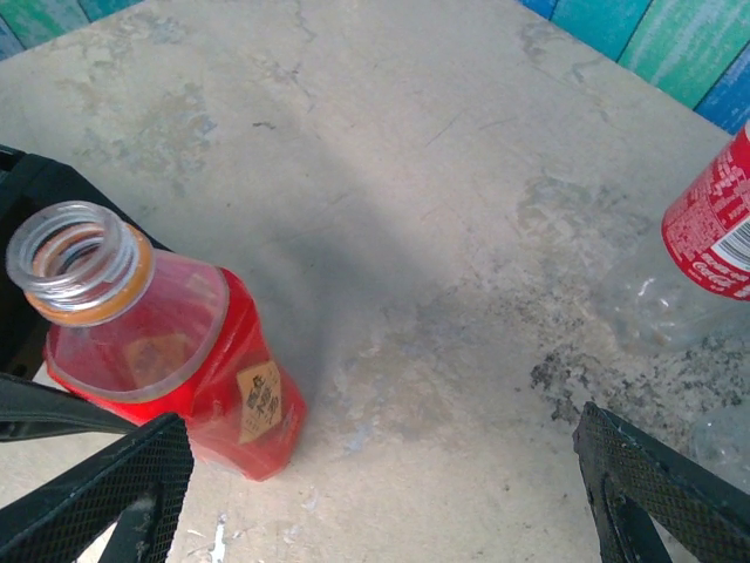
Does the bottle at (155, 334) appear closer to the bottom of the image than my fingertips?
No.
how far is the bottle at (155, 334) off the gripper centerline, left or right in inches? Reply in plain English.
2.7 in left or so.
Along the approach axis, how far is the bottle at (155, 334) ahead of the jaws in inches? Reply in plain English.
1.7 in along the approach axis.
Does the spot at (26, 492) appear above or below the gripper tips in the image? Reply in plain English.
In the image, the spot at (26, 492) is below the gripper tips.
